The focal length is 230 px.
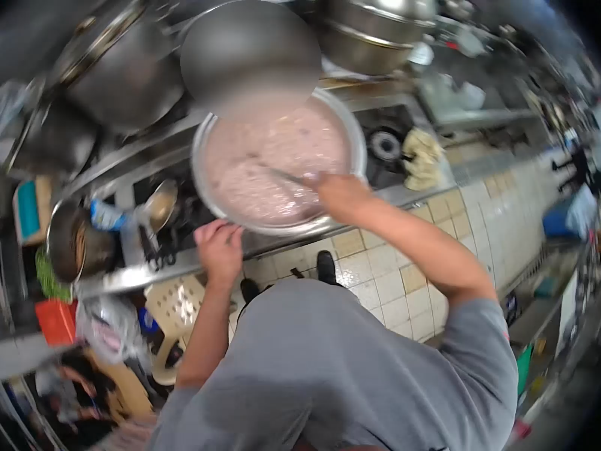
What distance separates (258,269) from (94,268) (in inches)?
43.48

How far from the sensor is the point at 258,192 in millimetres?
577

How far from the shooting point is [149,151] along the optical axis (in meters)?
0.71

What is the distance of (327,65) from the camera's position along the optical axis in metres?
0.67

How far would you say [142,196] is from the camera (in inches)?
28.35

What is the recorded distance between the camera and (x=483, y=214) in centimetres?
180.7

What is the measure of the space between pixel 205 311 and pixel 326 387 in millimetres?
330

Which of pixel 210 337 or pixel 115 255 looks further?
pixel 115 255

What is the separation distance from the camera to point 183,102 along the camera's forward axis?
618 millimetres

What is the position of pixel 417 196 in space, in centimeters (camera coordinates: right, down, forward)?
(43.0, -10.3, 76.7)

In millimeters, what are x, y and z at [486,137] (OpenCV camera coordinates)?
(2101, -962, 1805)

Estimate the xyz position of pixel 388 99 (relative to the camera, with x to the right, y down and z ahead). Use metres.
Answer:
(0.367, -0.510, 0.794)

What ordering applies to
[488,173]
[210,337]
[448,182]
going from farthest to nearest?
[488,173]
[448,182]
[210,337]

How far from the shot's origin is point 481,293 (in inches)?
11.50

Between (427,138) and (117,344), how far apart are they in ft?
6.22

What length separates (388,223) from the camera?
0.36 m

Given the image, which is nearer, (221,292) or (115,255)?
(221,292)

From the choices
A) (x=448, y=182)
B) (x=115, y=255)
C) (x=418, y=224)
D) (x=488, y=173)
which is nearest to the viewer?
(x=418, y=224)

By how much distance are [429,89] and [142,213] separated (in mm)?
1248

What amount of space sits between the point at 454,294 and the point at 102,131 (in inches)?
46.30

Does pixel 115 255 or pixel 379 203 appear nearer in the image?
pixel 379 203

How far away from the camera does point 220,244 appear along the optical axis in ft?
1.50

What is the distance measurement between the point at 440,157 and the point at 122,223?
1253mm
